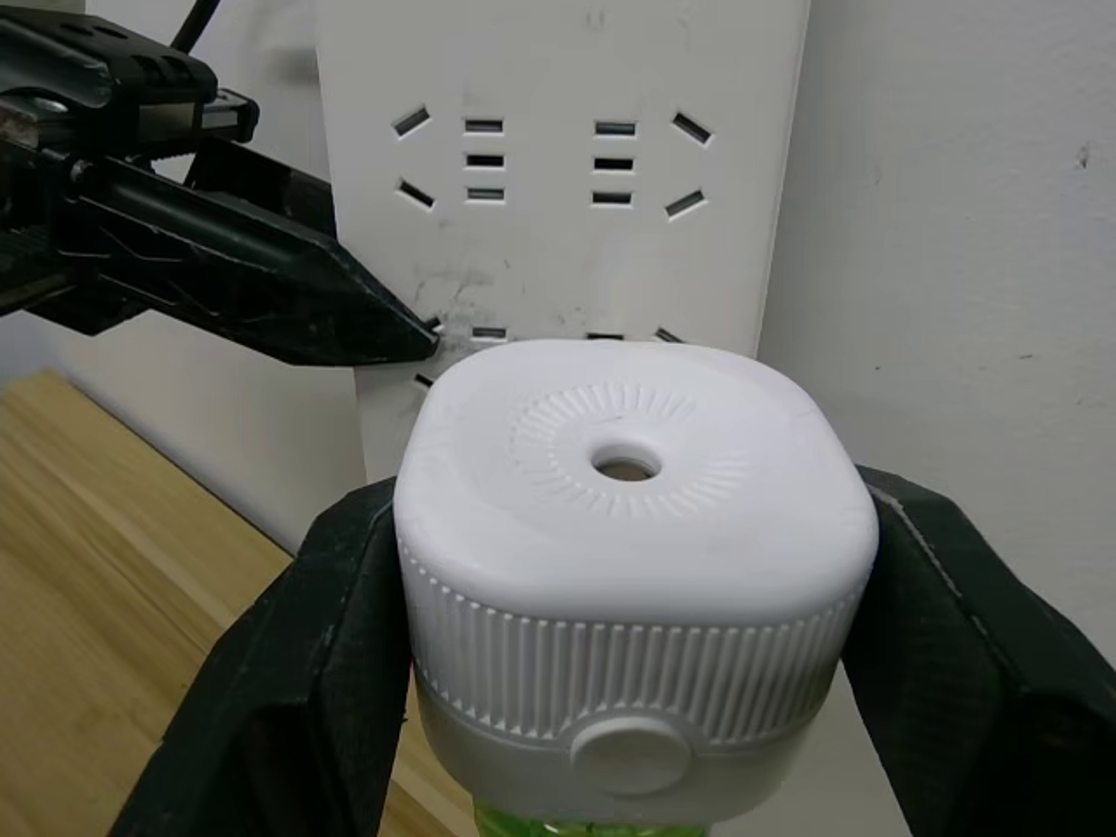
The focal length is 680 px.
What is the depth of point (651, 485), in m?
0.080
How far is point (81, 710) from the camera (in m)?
0.327
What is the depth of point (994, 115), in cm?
11.7
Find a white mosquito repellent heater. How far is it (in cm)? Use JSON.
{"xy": [637, 522], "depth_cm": 7.3}
